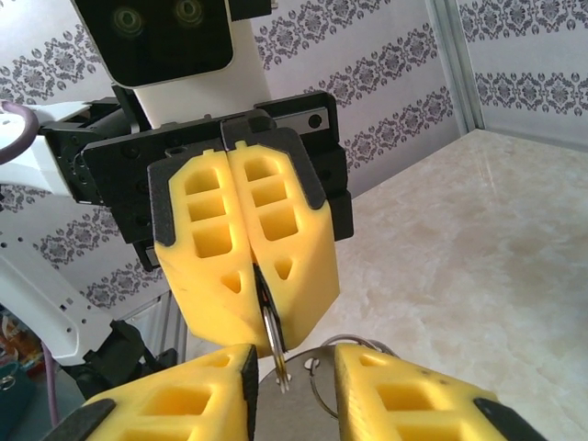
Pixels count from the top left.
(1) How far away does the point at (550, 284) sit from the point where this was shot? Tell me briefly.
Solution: About 395 mm from the camera.
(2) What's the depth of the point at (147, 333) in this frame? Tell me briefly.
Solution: Maybe 701 mm.
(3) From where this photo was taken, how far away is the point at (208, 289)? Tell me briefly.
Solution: Roughly 91 mm.
